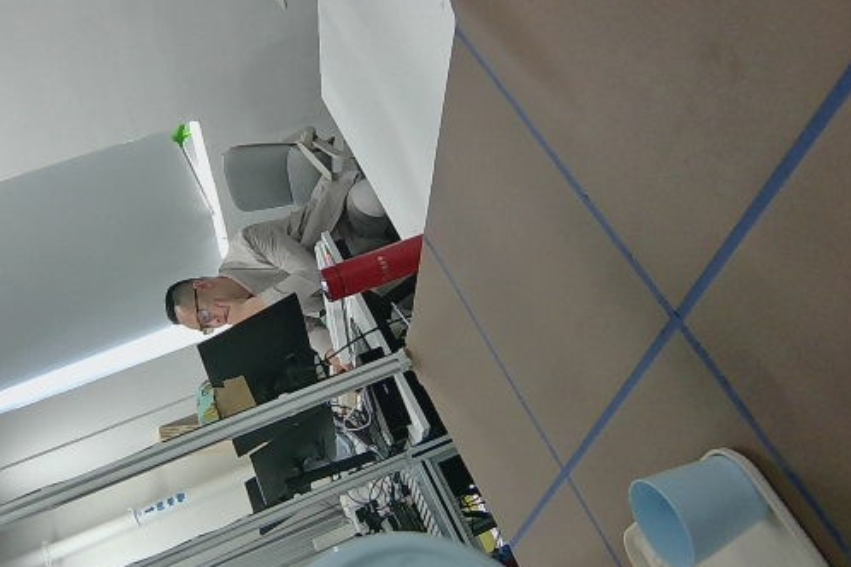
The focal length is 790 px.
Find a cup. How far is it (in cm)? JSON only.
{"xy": [689, 508], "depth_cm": 61.3}
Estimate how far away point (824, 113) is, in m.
0.459
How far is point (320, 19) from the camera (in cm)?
166.9
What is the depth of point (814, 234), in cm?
49.8
